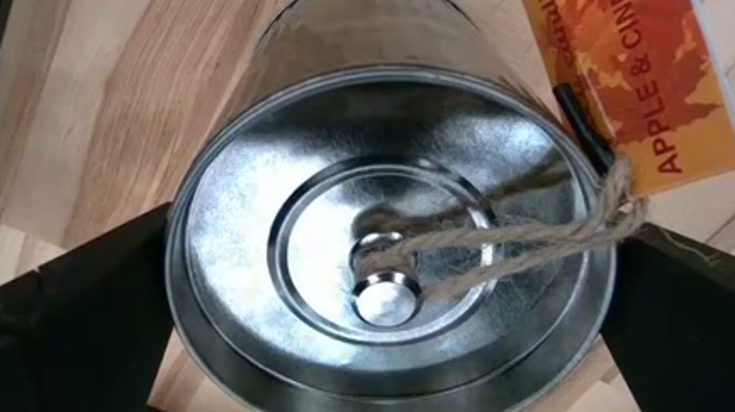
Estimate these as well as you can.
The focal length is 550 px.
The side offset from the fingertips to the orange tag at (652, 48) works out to 4 cm to the right.
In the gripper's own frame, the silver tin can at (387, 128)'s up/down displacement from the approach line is 3 cm up.
